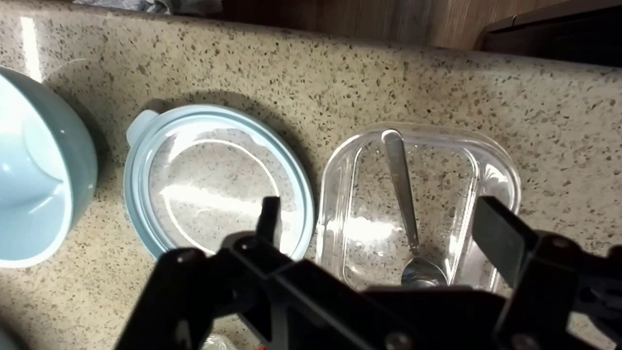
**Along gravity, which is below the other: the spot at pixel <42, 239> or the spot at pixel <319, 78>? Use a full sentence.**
The one that's lower is the spot at pixel <319, 78>.

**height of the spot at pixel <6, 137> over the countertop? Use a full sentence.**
The spot at pixel <6, 137> is 0.025m above the countertop.

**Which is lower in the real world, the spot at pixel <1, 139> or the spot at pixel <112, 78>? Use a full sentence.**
The one that's lower is the spot at pixel <112, 78>.

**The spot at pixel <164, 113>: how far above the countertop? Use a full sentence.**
Relative to the countertop, the height of the spot at pixel <164, 113> is 0.015m.

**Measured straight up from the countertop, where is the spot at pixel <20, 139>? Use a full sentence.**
The spot at pixel <20, 139> is 0.017m above the countertop.

